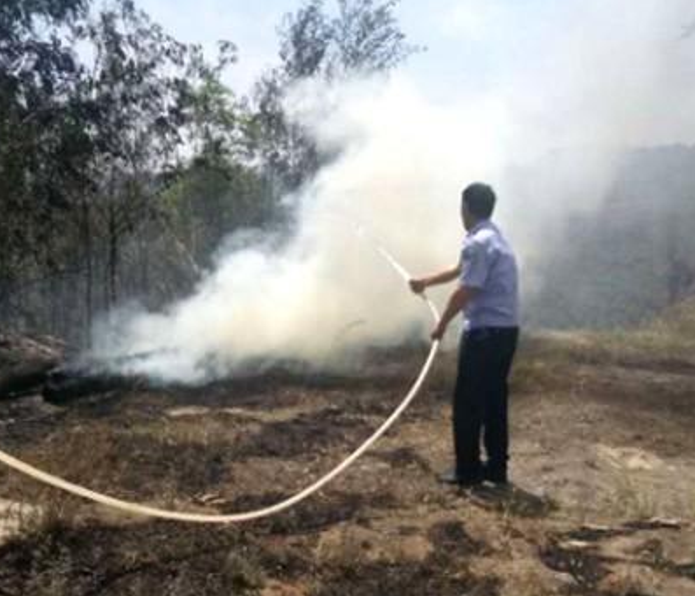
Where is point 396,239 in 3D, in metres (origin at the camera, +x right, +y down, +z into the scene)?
(0.73, -0.88, 13.33)

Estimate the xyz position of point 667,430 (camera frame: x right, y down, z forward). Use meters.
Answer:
(2.93, 1.22, 8.12)

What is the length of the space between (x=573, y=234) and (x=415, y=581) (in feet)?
68.4

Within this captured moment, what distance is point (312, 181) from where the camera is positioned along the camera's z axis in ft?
58.1

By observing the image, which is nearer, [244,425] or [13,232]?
[244,425]

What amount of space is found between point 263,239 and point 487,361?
11288 mm

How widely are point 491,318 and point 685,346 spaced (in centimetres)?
894

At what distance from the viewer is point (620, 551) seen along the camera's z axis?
484 centimetres

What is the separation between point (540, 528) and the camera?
5.16 metres

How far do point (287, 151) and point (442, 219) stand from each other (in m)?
6.53

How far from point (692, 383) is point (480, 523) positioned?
20.5 feet

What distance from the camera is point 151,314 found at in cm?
1664

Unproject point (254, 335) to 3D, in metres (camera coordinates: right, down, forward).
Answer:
(-1.28, 0.52, 11.81)

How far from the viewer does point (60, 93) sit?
1244 centimetres

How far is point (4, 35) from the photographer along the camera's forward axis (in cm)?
1078

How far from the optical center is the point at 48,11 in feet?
36.6

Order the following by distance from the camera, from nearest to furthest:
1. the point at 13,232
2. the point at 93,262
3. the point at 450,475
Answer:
the point at 450,475
the point at 13,232
the point at 93,262

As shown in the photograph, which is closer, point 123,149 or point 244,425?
point 244,425

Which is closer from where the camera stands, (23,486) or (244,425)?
(23,486)

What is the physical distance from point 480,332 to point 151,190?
11.8m

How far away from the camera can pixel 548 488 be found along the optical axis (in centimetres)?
618

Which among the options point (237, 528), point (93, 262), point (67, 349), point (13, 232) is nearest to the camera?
point (237, 528)

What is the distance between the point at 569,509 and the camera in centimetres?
568
